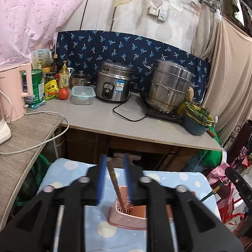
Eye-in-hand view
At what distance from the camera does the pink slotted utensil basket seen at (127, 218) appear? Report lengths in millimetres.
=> Around 181 mm.
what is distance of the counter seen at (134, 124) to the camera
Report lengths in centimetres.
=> It's 63.4 cm away.
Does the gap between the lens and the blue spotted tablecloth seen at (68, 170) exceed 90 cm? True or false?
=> false
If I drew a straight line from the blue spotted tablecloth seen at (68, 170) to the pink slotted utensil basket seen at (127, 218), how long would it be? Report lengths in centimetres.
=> Somewhere around 26.5 cm.
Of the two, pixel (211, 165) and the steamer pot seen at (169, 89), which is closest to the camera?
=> The steamer pot seen at (169, 89) is nearer.
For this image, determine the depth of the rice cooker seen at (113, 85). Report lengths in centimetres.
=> 70.7 cm from the camera.
